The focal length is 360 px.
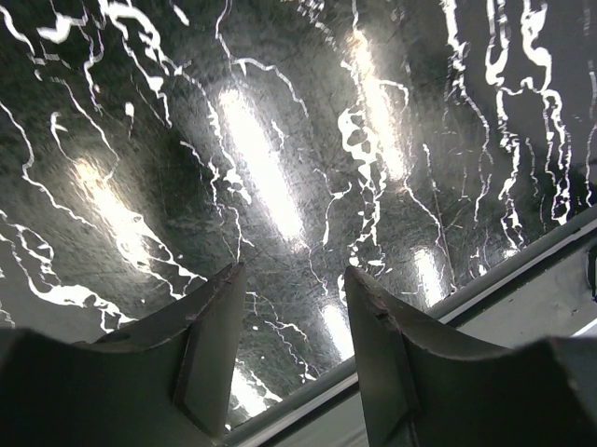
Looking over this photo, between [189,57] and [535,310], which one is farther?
[535,310]

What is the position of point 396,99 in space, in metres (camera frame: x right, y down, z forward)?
(0.070, -0.092, 0.260)

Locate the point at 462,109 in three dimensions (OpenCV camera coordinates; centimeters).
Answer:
(12.7, -9.2, 28.2)

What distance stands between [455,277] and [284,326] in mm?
169

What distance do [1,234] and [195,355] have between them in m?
0.191

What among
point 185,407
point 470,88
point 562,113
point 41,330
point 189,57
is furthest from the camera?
point 562,113

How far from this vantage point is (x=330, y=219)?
0.897 feet

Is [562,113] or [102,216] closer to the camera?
[102,216]

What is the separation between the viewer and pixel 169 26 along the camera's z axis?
199mm

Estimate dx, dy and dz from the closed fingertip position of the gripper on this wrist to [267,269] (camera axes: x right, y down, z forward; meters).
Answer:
(-0.022, 0.012, 0.119)

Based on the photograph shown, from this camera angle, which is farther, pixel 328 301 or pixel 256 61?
pixel 328 301

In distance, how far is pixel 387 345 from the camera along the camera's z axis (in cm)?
8.3

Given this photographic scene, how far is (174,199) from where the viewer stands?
230mm

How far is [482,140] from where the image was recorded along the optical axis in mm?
299

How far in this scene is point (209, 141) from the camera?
0.741 ft

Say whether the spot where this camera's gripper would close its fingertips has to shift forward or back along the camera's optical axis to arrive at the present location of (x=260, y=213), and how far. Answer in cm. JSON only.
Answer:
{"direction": "forward", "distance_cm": 10.3}

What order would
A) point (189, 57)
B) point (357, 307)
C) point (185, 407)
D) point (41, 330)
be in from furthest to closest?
point (41, 330) → point (189, 57) → point (357, 307) → point (185, 407)

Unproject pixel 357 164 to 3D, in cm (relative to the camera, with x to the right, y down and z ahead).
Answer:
(4.2, -4.6, 26.6)

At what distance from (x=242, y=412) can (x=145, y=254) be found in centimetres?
16.4

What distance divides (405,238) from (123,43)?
0.788 feet

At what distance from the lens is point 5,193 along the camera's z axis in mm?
198

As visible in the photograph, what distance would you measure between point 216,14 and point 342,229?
0.165 meters

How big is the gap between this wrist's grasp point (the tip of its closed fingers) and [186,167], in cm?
11.8

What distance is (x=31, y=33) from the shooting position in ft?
0.592

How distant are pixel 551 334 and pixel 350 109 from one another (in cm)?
37.3

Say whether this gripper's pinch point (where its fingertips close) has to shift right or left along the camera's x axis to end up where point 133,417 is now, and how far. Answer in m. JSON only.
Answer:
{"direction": "left", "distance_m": 0.025}

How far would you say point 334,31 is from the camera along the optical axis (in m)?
0.230
